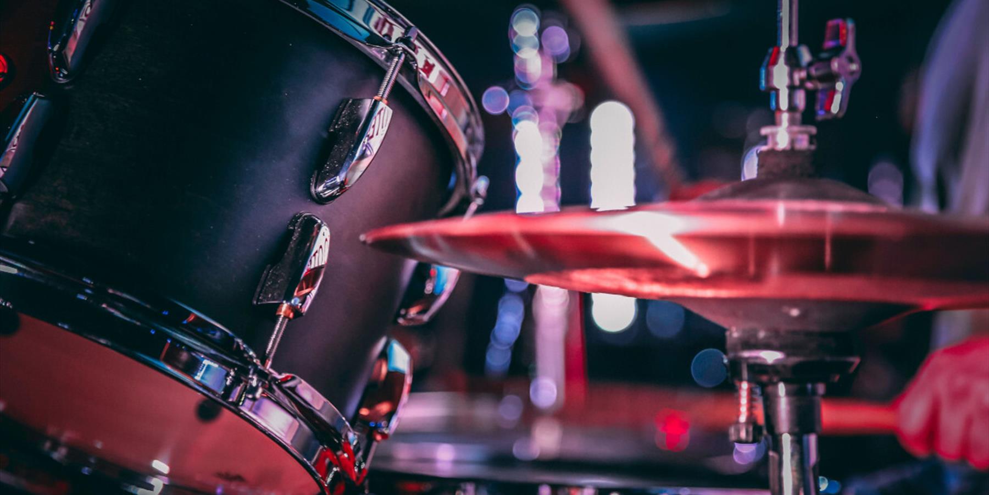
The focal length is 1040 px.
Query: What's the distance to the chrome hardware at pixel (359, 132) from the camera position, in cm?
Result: 55.2
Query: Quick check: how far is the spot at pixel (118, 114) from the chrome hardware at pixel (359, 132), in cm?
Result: 12.4
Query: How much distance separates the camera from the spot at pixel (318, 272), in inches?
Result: 21.7
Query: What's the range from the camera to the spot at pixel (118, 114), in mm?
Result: 540
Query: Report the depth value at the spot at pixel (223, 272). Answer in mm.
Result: 543
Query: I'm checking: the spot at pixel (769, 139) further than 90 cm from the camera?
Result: No.
